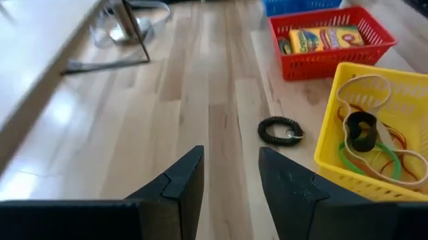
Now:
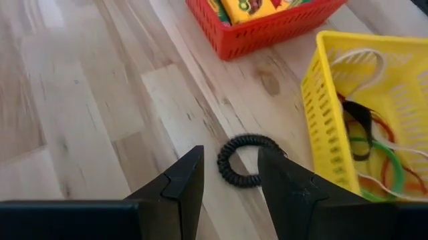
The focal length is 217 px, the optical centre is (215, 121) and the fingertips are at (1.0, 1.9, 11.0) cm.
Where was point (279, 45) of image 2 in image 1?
[330, 78]
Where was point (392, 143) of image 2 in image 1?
[397, 149]
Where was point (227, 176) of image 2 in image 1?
[262, 135]
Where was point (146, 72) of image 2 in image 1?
[238, 79]
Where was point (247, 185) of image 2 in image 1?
[273, 142]
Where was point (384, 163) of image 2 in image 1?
[388, 162]
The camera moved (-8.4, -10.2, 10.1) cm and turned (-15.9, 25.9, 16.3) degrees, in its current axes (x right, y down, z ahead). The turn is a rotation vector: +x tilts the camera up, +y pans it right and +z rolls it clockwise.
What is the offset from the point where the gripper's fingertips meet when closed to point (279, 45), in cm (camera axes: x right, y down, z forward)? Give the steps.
Match in image 1: (330, 78)
Lens distortion: small
With the camera's turn undone = (330, 78) rotated by (15.9, -25.9, -16.3) degrees = (205, 1)
Parallax in x = 205 - 279 = -74 px
Pixels from centre = 205 - 215 = -10 px
Depth = (focal length * move right - pixels from centre * move ahead) / parallax = (217 * (-8.4) - (-10) * 10.1) / (-74) = (-1822.8 - (-101)) / (-74) = -1721.8 / (-74) = 23.3 cm
Right of the camera = (x - centre x) * depth / focal length = (279 - 215) * 23.3 / 217 = 6.9 cm
Down from the camera = (y - centre y) * depth / focal length = (45 - 121) * 23.3 / 217 = -8.2 cm
Offset = (right, down, depth) - fingertips = (6.9, -8.2, 23.3) - (1.0, 1.9, 11.0) = (5.9, -10.1, 12.3) cm
Is that point where the fingertips would close? no
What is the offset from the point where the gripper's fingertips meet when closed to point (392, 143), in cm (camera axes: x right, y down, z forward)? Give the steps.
Match in image 1: (397, 149)
Lens distortion: small
With the camera's turn undone = (397, 149) rotated by (15.9, -25.9, -16.3) degrees = (265, 58)
Parallax in x = 265 - 392 = -127 px
Pixels from centre = 265 - 215 = 50 px
Depth = (focal length * move right - pixels from centre * move ahead) / parallax = (217 * (-8.4) - 50 * 10.1) / (-127) = (-1822.8 - 505) / (-127) = -2327.8 / (-127) = 18.3 cm
Right of the camera ~ 15.1 cm
Down from the camera ~ 1.9 cm
Offset = (right, down, depth) - fingertips = (15.1, 1.9, 18.3) - (1.0, 1.9, 11.0) = (14.1, 0.0, 7.3) cm
Is that point where the fingertips would close? no
